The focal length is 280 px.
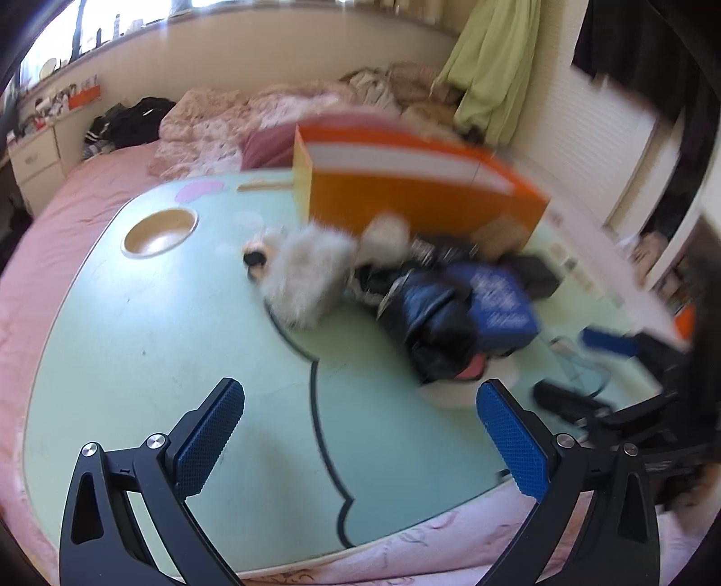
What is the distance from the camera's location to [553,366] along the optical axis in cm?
16.0

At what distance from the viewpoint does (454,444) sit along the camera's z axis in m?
0.121

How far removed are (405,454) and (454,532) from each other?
4.7 centimetres

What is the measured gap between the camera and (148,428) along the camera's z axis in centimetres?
9.9

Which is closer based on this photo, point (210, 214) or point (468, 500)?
point (468, 500)

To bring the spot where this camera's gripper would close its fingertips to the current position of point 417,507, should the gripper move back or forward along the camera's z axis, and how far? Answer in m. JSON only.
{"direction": "back", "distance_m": 0.032}

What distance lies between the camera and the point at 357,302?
0.175 m

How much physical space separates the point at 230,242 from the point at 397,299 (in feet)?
0.465

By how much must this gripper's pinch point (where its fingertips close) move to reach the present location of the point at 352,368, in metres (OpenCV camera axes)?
(-0.003, -0.001, 0.013)

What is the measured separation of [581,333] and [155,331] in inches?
12.90

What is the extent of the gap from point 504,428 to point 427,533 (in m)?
0.059

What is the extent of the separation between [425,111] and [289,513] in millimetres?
1272

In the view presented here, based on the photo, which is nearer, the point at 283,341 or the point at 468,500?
the point at 468,500

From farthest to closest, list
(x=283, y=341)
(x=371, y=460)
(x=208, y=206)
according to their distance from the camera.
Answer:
(x=208, y=206) → (x=283, y=341) → (x=371, y=460)

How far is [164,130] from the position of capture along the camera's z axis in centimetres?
65.2

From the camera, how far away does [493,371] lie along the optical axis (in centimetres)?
15.3

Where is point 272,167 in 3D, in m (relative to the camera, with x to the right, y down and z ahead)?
(-0.108, -0.173, 0.313)

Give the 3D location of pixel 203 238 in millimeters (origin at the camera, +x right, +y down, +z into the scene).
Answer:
(-127, -53, 199)

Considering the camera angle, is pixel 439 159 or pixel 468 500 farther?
pixel 439 159

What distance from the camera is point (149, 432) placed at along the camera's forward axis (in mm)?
98

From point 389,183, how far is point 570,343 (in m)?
0.191

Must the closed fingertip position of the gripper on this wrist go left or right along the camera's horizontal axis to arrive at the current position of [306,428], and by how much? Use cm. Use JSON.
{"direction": "left", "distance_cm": 2.4}

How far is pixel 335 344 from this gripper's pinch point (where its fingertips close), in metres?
0.027

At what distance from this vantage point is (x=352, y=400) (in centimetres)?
13.1

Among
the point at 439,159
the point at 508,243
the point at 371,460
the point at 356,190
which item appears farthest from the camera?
the point at 439,159

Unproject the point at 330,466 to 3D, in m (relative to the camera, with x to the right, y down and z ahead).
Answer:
(-0.012, 0.072, 0.108)

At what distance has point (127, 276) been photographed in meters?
0.159
